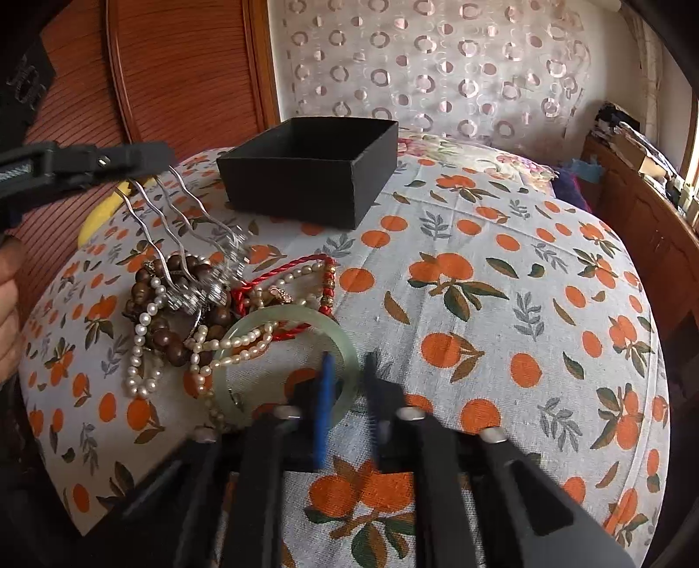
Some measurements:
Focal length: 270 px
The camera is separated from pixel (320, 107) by 180 cm.
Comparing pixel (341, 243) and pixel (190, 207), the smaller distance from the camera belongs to pixel (341, 243).
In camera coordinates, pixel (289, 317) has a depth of 13 cm.
